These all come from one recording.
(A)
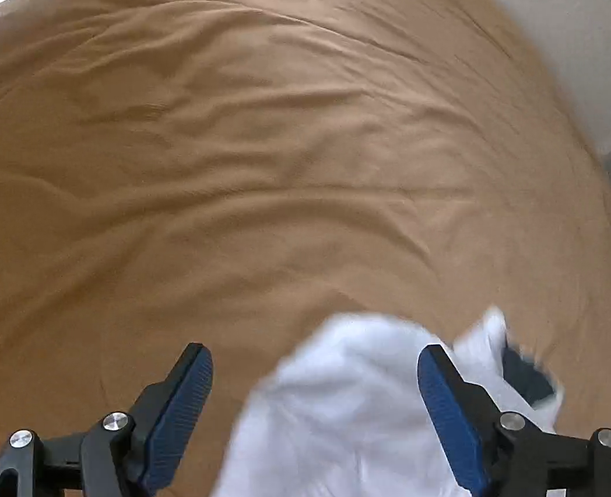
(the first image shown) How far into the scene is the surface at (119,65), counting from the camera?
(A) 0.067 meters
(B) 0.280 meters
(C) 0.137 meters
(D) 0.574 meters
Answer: (B)
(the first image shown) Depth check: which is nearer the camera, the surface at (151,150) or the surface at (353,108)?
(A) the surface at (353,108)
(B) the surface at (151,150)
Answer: (B)
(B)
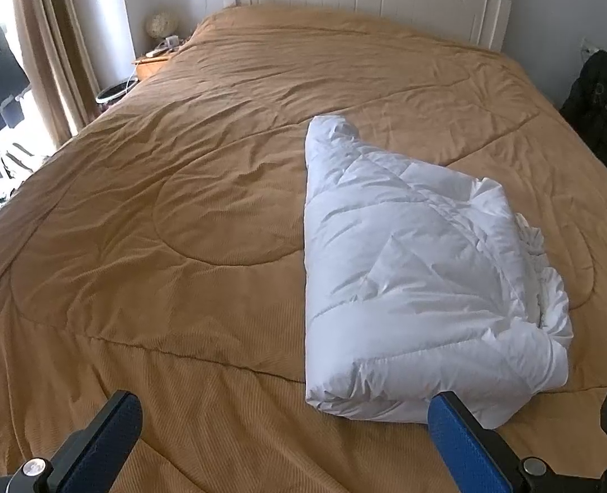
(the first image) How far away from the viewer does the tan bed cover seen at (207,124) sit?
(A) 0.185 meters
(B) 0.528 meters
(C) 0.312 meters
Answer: (C)
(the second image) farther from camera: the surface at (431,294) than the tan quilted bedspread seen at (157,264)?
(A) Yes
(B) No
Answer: (B)
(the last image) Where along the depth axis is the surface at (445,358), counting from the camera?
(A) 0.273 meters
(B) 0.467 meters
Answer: (A)
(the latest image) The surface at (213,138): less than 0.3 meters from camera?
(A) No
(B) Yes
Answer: (A)
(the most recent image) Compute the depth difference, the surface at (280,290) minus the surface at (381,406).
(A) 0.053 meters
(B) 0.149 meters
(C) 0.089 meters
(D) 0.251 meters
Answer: (B)
